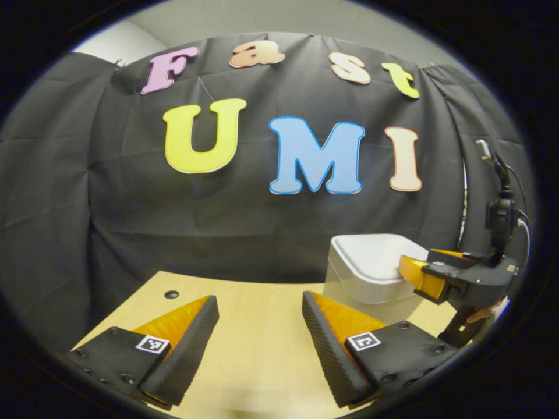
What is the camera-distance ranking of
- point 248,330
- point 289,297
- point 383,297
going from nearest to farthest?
point 383,297, point 248,330, point 289,297

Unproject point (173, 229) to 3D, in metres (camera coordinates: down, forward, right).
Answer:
(0.090, 0.662, -0.428)

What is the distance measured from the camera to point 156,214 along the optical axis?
0.645m

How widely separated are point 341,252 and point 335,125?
0.560 m

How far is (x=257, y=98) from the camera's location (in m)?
0.617

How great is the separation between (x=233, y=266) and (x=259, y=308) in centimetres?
25.0

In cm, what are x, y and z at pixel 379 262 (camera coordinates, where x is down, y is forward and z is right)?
(10.5, 29.0, 18.4)

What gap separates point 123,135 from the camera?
1.855ft

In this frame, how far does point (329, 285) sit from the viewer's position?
39.7 centimetres

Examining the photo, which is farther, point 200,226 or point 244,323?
point 200,226

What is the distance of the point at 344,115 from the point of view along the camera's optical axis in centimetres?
63.7

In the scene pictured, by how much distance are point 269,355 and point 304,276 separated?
0.424 m

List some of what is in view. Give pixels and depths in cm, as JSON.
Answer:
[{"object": "white bin", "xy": [368, 270], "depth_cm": 26.5}]

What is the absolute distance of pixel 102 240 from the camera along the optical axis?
24.56 inches

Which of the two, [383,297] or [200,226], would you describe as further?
[200,226]

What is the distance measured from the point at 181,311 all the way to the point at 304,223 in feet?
2.023

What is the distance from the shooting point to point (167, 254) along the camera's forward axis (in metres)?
0.677

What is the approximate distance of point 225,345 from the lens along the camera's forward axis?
0.338 metres
